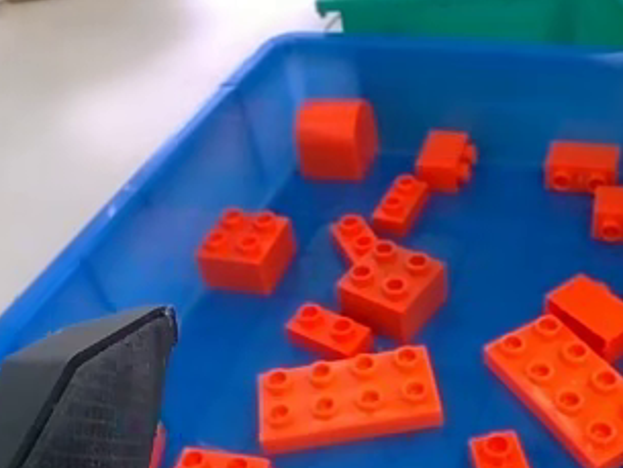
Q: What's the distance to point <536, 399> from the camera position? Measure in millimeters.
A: 254 mm
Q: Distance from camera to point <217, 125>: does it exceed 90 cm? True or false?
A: false
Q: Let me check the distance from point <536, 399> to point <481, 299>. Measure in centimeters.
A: 5.9 cm
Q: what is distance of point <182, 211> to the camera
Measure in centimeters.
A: 32.4 cm
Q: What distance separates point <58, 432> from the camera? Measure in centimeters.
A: 7.0 cm
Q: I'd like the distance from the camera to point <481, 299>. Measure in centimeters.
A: 30.6 cm
